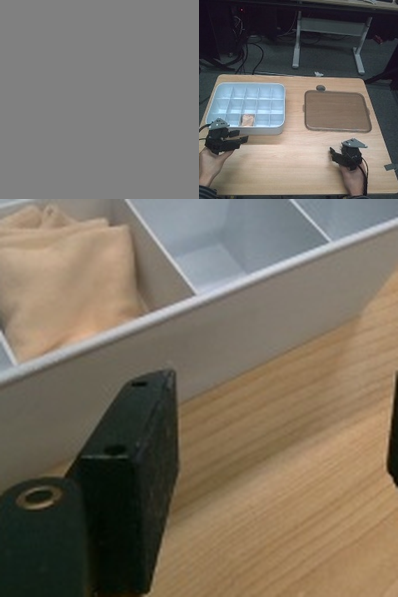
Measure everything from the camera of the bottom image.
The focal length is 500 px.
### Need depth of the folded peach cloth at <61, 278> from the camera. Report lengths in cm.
17.6 centimetres

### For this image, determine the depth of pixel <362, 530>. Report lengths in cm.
19.5 centimetres

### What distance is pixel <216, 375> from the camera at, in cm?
20.3 centimetres

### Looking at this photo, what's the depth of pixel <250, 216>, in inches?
8.9 inches

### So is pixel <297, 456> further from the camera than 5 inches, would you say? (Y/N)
Y

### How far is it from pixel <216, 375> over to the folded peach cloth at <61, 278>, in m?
0.069 metres

